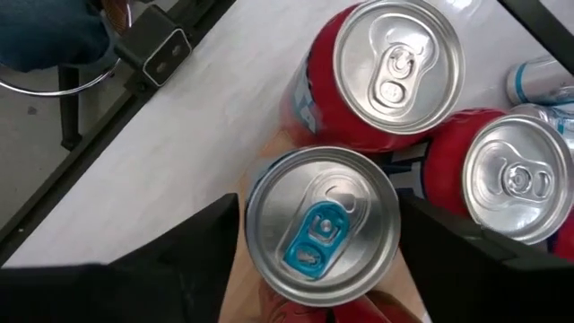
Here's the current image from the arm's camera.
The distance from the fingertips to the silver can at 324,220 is 1.2 centimetres.
